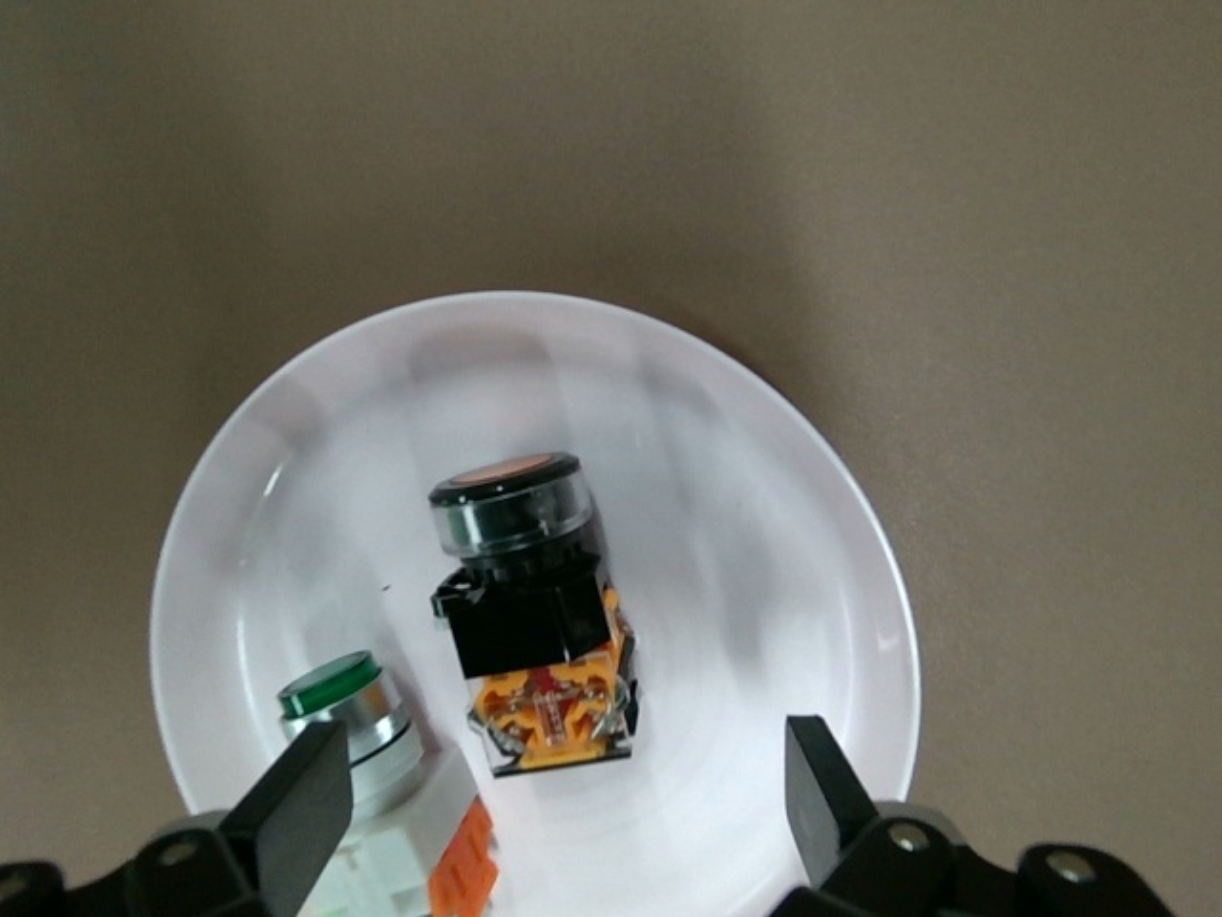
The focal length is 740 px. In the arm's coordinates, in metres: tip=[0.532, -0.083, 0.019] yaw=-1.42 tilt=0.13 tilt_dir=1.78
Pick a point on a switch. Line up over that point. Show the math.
Switch: at (529, 616)
Going straight down, the gripper lands at: (567, 730)
Offset right in the picture ≈ -0.007 m
Offset up in the picture ≈ 0.026 m
Picture right, in the arm's axes = (cos(yaw), sin(yaw)) = (cos(-1.42), sin(-1.42)) = (0.150, -0.989)
Picture up, in the arm's axes = (-sin(yaw), cos(yaw)) = (0.989, 0.150)
Move = offset right × picture right + offset up × picture up = -0.007 × (0.150, -0.989) + 0.026 × (0.989, 0.150) = (0.025, 0.011) m
Target = tip + move = (0.532, -0.083) + (0.025, 0.011) = (0.557, -0.072) m
Distance to move = √(0.025² + 0.011²) = 0.027 m
Lined up to begin with (within 0.02 m)? 0.027 ≥ 0.02, so no
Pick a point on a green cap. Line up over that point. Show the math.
Green cap: at (333, 681)
Going straight down, the gripper lands at: (567, 730)
Offset right in the picture ≈ -0.055 m
Offset up in the picture ≈ 0.008 m
Picture right, in the arm's axes = (cos(yaw), sin(yaw)) = (cos(-1.42), sin(-1.42)) = (0.150, -0.989)
Picture up, in the arm's axes = (-sin(yaw), cos(yaw)) = (0.989, 0.150)
Move = offset right × picture right + offset up × picture up = -0.055 × (0.150, -0.989) + 0.008 × (0.989, 0.150) = (0.000, 0.056) m
Target = tip + move = (0.532, -0.083) + (0.000, 0.056) = (0.532, -0.027) m
Distance to move = √(0.000² + 0.056²) = 0.056 m
Lined up to begin with (within 0.02 m)? 0.056 ≥ 0.02, so no
